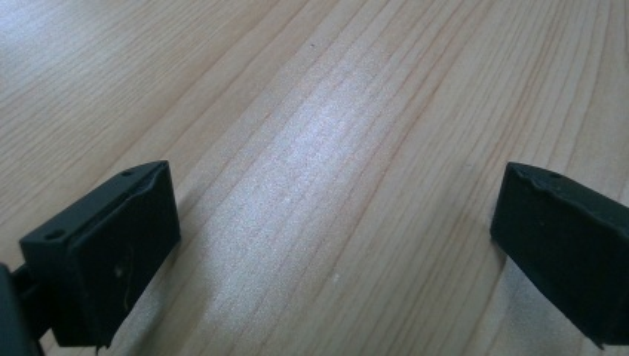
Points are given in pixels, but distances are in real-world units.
The spot at (319, 251) lies at a distance from the spot at (113, 88) of about 0.095 m.
The camera is separated from the spot at (319, 251) by 0.095 m.
The range from the camera to the spot at (597, 143) is 0.110 m.
The vector from the spot at (485, 128) to the spot at (597, 143) has a length of 0.038 m.
The spot at (193, 218) sits 0.098 m from the camera.
The distance between the camera and the spot at (177, 126) comes out to 0.110 m.
